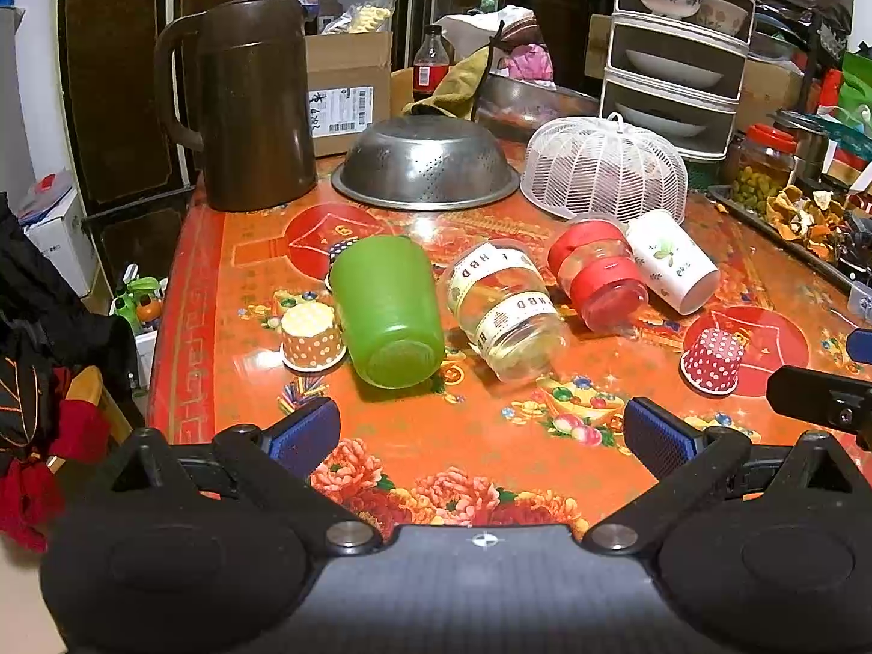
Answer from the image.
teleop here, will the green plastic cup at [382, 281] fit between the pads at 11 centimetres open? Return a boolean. true
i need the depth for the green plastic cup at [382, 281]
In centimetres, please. 26.5 centimetres
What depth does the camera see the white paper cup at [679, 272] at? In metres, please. 0.340 metres
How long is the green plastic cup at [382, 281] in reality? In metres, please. 0.098 metres
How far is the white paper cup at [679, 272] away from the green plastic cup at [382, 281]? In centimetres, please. 23.3 centimetres
